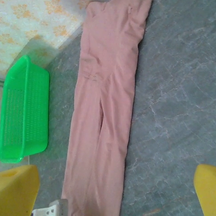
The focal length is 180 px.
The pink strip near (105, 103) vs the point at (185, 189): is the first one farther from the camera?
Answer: yes
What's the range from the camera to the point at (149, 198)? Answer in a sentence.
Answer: The point at (149, 198) lies at roughly 324 millimeters from the camera.
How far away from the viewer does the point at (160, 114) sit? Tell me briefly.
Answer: The depth of the point at (160, 114) is 329 millimeters.
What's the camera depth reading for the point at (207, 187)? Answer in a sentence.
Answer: The distance from the camera to the point at (207, 187) is 80 millimeters.
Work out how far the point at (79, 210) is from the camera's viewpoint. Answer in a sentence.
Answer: The point at (79, 210) lies at roughly 456 millimeters from the camera.
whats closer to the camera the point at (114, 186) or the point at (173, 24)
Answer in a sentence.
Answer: Between the point at (114, 186) and the point at (173, 24), the lens is nearest to the point at (173, 24).
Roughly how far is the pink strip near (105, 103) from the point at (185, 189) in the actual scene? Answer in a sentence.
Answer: Measured in 3D, the distance from the pink strip near (105, 103) to the point at (185, 189) is 240 millimeters.
